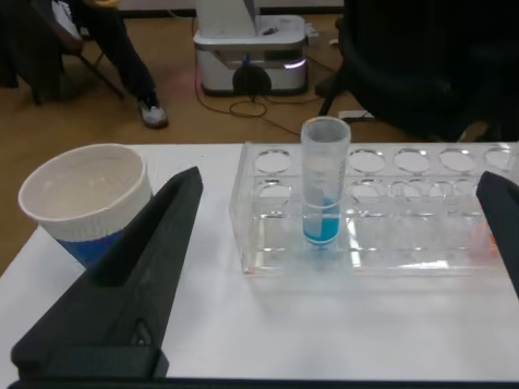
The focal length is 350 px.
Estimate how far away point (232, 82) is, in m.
1.881
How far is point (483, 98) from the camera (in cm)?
81.7
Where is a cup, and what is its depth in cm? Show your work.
Location: (86, 192)
Edge pixels: (50, 234), (127, 147)
Size in the image = √((127 - 50)² + (234 - 147)²) = 116 px
Actual size ≈ 7.7 cm
Depth = focal length × actual size / size in the image = 350 × 7.7 / 116 = 23.2 cm
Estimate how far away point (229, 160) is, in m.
0.382
